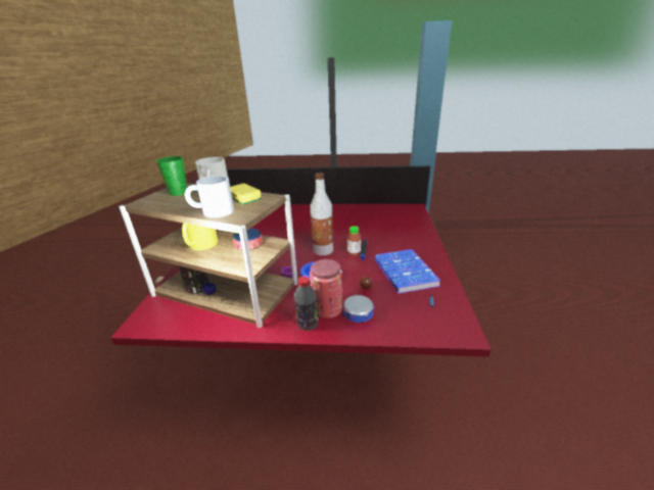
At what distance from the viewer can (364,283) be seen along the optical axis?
1044mm

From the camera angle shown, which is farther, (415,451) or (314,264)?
(415,451)

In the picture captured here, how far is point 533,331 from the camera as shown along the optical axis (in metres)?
1.86

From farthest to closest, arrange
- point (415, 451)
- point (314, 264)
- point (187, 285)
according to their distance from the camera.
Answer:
point (415, 451) → point (187, 285) → point (314, 264)

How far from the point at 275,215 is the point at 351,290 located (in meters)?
0.68

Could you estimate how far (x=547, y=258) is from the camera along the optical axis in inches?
98.50

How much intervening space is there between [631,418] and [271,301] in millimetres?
1598

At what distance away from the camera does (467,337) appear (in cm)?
87.1

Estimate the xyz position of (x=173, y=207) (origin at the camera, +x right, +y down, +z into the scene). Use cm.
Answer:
(-41.7, -10.1, 91.0)

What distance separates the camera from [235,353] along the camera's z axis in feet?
5.91

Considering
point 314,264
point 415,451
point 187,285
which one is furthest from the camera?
point 415,451

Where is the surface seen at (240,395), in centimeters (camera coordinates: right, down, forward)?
(-40.5, 70.6, 157.3)

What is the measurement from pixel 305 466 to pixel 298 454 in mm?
50

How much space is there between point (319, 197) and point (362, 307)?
1.412 feet

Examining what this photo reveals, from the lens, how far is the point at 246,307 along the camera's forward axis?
0.98m

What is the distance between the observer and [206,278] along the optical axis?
1062mm

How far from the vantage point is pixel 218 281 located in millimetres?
1107

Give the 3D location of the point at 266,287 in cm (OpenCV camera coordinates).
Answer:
(-19.3, 13.5, 106.8)

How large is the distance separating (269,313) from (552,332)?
5.523 ft

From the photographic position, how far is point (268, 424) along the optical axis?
1444 mm

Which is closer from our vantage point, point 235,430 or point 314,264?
point 314,264

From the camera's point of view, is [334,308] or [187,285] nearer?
[334,308]

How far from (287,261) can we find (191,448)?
87.8cm
